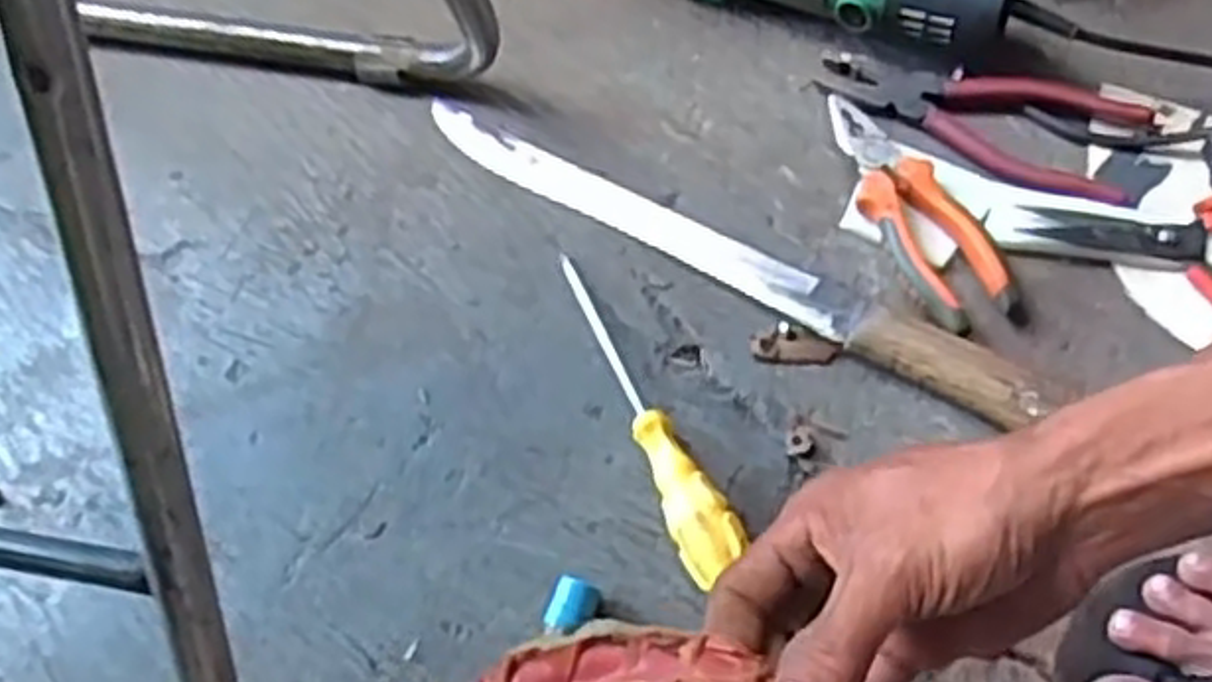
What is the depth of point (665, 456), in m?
0.64
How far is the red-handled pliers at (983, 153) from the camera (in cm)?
74.0
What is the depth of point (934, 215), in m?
0.70
